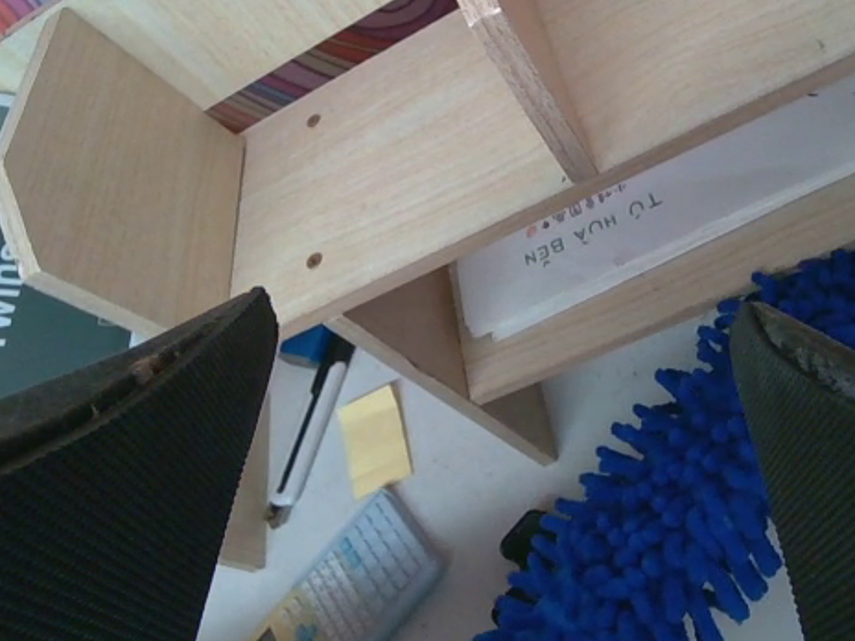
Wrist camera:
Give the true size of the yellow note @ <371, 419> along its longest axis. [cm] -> 7.3
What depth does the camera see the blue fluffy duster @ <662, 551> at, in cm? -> 28.7
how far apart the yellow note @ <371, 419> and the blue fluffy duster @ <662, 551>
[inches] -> 13.3
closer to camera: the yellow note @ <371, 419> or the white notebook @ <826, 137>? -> white notebook
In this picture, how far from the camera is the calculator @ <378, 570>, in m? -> 0.497
